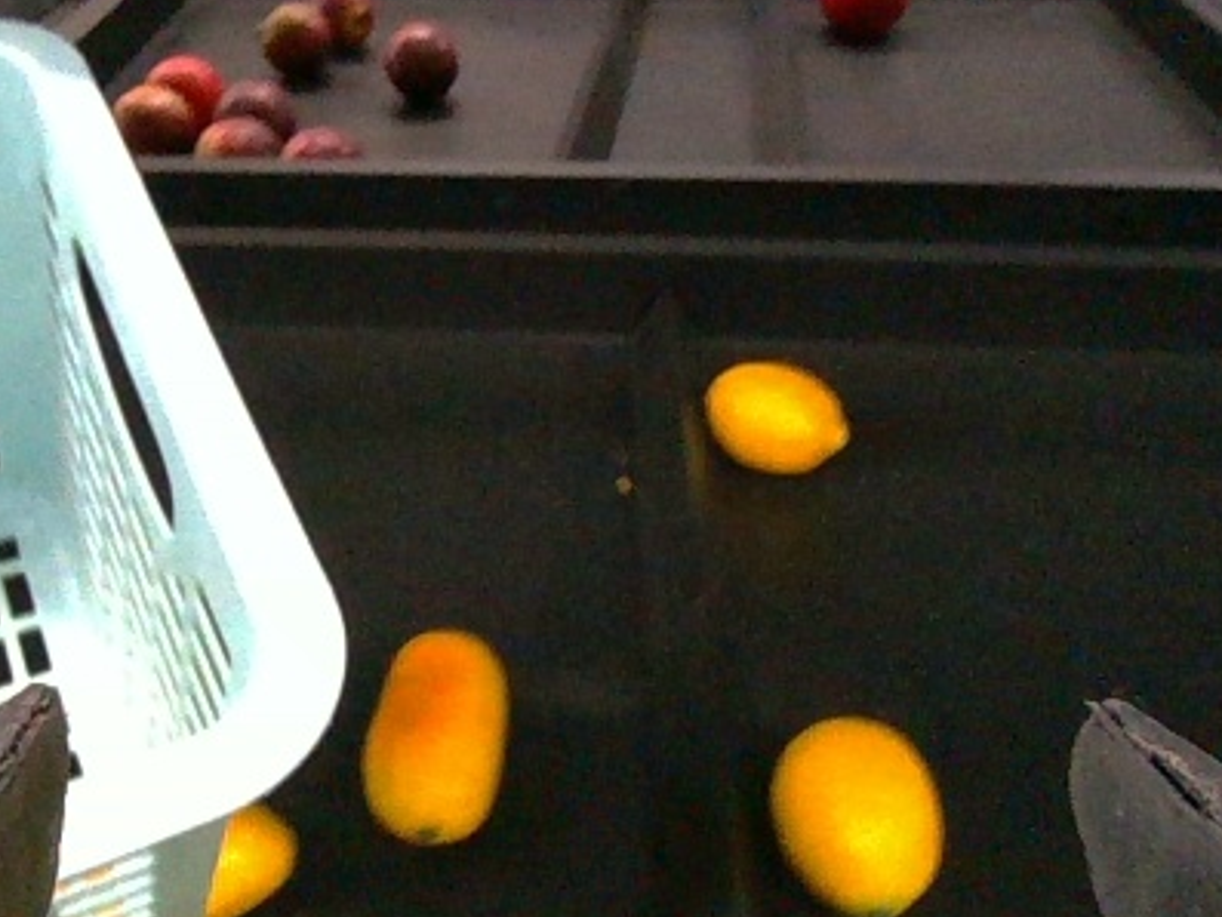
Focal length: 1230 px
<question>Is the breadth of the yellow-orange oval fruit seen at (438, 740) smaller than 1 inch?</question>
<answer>No</answer>
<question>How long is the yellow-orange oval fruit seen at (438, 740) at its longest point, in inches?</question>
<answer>~3.7 inches</answer>
